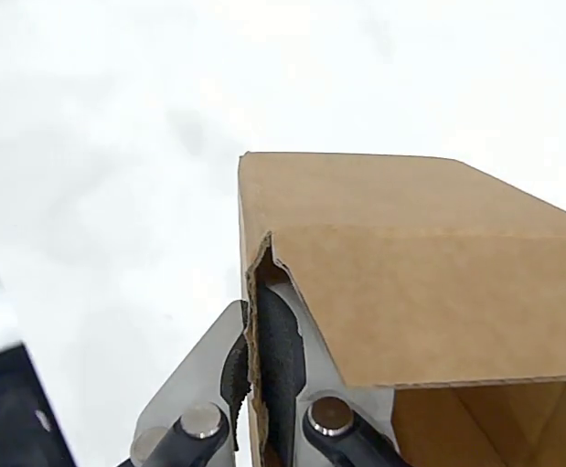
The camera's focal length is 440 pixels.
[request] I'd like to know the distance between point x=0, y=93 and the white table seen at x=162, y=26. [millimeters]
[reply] 163 mm
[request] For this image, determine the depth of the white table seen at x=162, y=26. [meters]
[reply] 0.429 m
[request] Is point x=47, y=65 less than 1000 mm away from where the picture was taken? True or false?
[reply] true
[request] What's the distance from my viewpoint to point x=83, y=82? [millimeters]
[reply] 426 mm
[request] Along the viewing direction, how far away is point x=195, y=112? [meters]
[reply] 0.414 m
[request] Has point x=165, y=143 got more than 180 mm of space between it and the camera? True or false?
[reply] true
